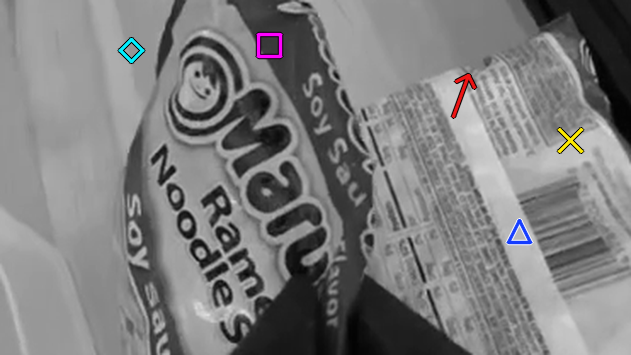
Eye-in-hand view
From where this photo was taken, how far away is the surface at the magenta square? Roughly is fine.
~11 cm
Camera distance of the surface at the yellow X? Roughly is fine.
~15 cm
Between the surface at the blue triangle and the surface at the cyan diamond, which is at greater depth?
the surface at the cyan diamond
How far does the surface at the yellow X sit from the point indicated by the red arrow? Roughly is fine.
~3 cm
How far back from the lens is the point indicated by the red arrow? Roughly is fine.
~17 cm
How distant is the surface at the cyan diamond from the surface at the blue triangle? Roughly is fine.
~16 cm
